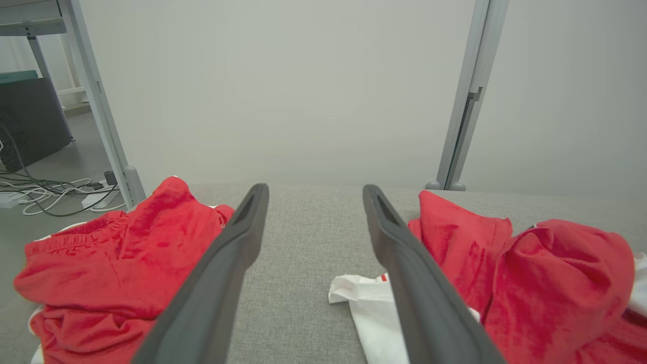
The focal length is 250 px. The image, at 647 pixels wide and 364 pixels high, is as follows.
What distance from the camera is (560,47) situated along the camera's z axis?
529 millimetres

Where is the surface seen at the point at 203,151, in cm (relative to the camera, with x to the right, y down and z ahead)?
(-36.5, -7.6, 75.2)

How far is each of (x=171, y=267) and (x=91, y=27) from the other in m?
0.772

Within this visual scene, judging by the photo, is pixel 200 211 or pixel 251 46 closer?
pixel 200 211

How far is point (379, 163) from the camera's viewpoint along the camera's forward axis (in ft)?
2.313

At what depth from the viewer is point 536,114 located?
23.60 inches

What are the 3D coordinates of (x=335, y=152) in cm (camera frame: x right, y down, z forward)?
(3.6, -6.7, 70.6)

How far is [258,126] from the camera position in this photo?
0.695m

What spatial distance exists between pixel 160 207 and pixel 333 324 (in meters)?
0.255

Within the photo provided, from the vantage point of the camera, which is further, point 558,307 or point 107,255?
point 107,255

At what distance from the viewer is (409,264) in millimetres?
72

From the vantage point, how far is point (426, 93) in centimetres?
61.0

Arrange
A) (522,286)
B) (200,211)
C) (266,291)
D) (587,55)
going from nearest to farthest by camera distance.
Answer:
1. (522,286)
2. (266,291)
3. (200,211)
4. (587,55)

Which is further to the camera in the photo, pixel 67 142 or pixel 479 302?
pixel 67 142

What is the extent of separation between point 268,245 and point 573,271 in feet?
0.880

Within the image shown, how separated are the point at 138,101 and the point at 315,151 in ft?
1.748

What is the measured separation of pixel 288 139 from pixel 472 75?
49.2 cm

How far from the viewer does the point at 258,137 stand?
2.332ft

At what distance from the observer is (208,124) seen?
0.710m

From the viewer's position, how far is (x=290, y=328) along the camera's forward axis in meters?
0.201

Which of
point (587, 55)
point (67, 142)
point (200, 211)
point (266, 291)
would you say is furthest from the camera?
point (67, 142)

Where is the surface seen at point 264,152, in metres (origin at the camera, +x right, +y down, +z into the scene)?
(-0.174, -0.070, 0.731)
